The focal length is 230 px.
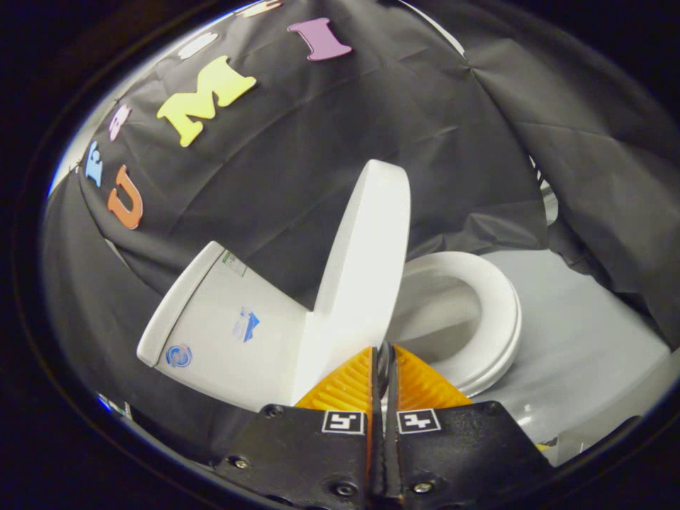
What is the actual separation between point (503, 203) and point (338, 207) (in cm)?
71.8

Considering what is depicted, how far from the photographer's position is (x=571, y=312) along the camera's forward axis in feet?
1.28

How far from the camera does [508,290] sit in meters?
0.29

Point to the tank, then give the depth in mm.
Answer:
[221,326], 386 mm

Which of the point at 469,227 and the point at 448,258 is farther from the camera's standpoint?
the point at 469,227

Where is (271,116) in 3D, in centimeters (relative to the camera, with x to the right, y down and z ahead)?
(-28.2, -57.2, 65.7)

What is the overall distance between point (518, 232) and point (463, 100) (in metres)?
0.69

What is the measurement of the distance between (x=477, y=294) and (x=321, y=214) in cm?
75.3

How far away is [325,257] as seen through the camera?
44.25 inches

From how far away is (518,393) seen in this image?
0.34m

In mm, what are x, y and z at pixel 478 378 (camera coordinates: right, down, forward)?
(193, 213, 242)

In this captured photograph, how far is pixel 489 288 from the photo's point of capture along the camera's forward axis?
0.33 m

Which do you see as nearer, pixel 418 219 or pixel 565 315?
pixel 565 315

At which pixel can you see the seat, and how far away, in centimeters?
[490, 312], 29.5 centimeters

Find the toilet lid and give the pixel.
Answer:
(363, 269)

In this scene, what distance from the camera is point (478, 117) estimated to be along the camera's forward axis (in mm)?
562

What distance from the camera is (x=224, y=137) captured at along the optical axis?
0.68m

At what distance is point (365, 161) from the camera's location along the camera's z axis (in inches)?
32.02

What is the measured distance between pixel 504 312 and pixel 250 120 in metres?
0.98

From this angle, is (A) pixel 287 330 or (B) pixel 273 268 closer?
(A) pixel 287 330
